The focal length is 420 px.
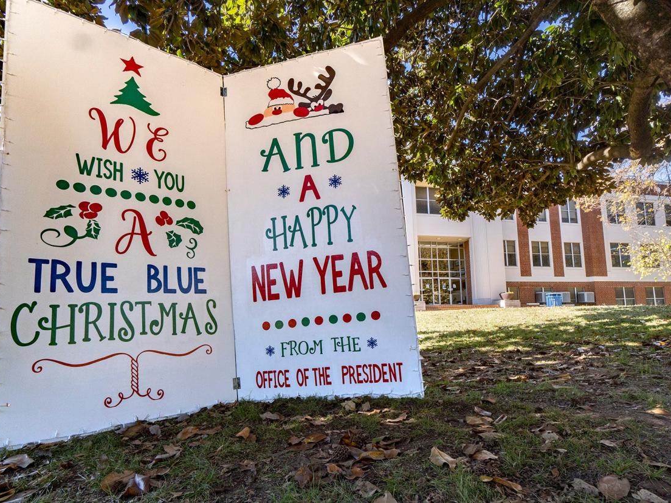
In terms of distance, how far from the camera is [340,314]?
3.76m

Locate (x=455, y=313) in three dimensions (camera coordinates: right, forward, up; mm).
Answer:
(4219, 14847, -2188)

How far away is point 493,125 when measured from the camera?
27.3ft

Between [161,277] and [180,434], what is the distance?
51.9 inches

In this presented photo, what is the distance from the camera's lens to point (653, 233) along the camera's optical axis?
29.7 m

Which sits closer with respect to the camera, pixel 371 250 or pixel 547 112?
pixel 371 250

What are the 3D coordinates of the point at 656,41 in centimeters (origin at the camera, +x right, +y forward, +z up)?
(204, 267, 133)

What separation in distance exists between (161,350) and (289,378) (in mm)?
1121

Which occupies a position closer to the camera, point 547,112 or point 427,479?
point 427,479

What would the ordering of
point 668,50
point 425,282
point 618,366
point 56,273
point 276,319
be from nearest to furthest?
point 668,50, point 56,273, point 276,319, point 618,366, point 425,282

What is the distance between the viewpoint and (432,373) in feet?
16.5

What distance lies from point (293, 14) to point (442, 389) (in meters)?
5.24

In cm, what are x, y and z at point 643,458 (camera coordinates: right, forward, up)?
(157, 214, -105)

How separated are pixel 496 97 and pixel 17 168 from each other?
7482 millimetres

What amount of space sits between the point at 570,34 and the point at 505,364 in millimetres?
4648

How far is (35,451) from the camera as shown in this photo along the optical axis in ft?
9.22

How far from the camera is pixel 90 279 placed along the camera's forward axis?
3315 millimetres

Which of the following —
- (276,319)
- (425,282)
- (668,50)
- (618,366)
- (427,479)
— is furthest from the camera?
(425,282)

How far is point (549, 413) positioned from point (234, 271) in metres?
2.87

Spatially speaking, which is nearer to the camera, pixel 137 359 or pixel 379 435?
pixel 379 435

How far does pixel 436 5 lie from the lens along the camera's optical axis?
588cm

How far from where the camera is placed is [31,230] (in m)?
3.09

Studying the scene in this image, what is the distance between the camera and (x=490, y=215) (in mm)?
10632
